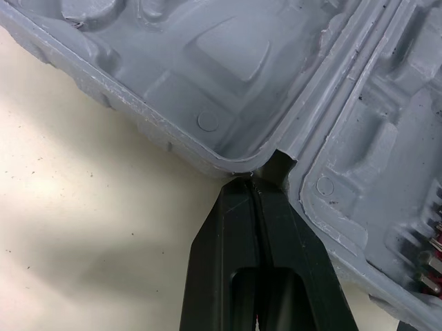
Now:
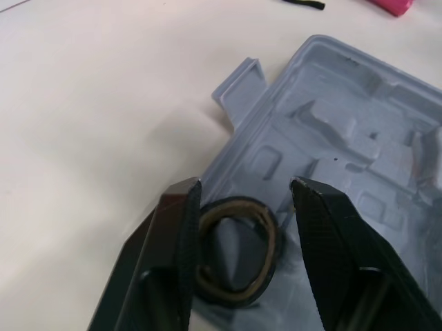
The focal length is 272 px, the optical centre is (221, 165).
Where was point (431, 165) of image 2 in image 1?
out of view
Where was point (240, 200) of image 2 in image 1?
out of view
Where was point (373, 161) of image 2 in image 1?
out of view
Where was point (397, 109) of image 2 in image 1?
out of view
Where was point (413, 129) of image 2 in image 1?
out of view
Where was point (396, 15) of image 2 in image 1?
out of view
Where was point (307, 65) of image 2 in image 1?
out of view
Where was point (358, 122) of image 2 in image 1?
out of view
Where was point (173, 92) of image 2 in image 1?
out of view
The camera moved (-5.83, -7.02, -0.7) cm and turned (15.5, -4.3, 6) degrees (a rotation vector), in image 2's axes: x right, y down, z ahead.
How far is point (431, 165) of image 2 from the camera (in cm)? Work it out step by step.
Match in image 1: out of view, so can't triangulate
Estimated depth ≈ 15.5 cm
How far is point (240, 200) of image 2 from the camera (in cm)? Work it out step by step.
Match in image 1: out of view, so can't triangulate
Estimated depth ≈ 12.7 cm
